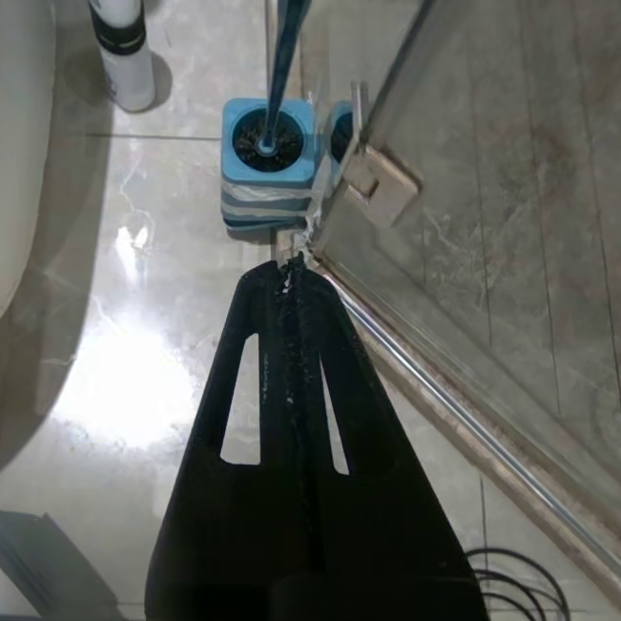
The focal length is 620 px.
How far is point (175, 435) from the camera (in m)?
0.78
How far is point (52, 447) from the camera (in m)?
0.77
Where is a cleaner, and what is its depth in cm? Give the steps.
Pixel: (120, 4)
Edges: (98, 43), (145, 33)
Size in pixels = √((145 - 98)² + (43 - 33)²) = 48 px
Actual size ≈ 5.6 cm
Distance = focal length · actual size / size in pixels = 620 · 5.6 / 48 = 72.3 cm
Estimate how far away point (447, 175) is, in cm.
45.6
